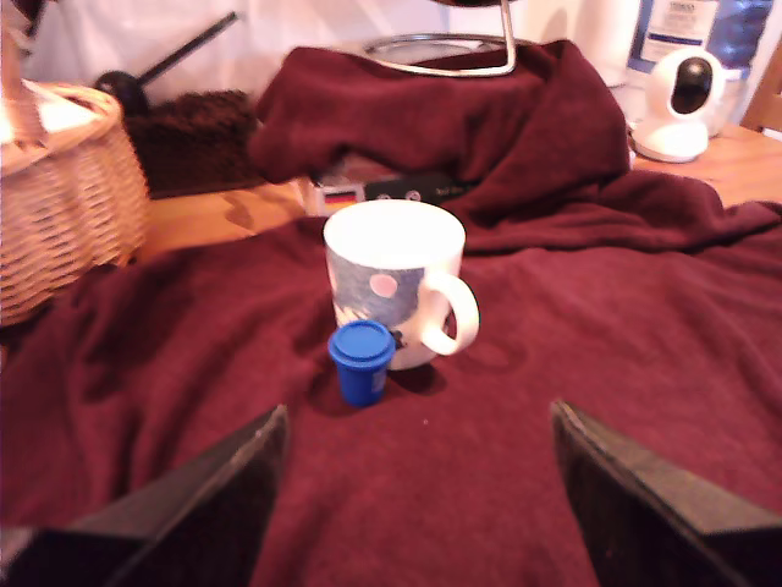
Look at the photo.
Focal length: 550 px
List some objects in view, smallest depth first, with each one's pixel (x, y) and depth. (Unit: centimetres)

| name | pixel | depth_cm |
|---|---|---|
| small blue container | [362, 351] | 29.5 |
| white mug | [395, 263] | 30.0 |
| wicker basket | [73, 201] | 35.5 |
| dark red cloth | [644, 303] | 40.4 |
| black stick | [155, 71] | 52.5 |
| brown furry object | [190, 143] | 52.6 |
| white security camera | [686, 86] | 61.1 |

